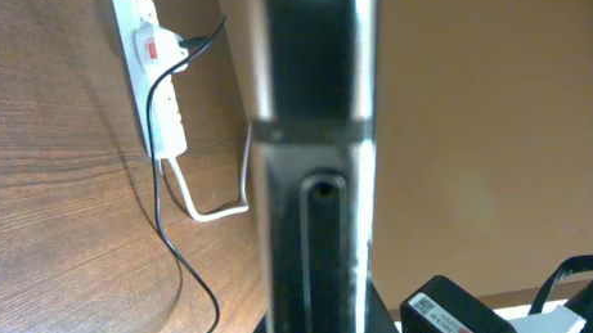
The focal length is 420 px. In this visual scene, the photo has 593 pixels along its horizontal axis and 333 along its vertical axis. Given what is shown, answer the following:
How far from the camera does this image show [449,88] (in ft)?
2.642

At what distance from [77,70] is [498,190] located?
0.728 metres

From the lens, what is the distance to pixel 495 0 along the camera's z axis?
2.569ft

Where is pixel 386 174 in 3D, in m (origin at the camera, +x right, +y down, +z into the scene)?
(0.183, 0.015, 0.836)

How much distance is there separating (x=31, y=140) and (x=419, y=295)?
331 mm

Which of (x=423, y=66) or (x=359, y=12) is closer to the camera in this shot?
(x=359, y=12)

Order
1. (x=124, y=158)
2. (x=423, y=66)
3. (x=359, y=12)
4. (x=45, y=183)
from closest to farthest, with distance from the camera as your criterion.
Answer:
(x=359, y=12) < (x=45, y=183) < (x=124, y=158) < (x=423, y=66)

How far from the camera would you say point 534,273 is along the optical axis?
0.786 metres

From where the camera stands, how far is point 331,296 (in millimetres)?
56

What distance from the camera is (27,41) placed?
0.372 metres

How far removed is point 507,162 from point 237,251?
1.762 ft

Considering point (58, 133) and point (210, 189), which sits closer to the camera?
point (58, 133)

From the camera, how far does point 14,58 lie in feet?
1.167

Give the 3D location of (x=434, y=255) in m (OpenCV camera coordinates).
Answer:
(0.277, 0.178, 0.824)

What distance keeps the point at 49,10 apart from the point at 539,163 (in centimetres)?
81.0

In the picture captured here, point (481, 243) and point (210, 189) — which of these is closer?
point (210, 189)

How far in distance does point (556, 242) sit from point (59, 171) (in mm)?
826

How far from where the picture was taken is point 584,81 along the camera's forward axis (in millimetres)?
752

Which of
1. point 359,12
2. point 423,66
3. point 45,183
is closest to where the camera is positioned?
point 359,12

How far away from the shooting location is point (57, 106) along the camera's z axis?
38.9cm

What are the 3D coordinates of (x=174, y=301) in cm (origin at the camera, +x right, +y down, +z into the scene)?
(-13.8, 15.4, 50.0)

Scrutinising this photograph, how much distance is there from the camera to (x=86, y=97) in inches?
16.99

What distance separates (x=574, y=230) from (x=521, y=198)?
117 mm
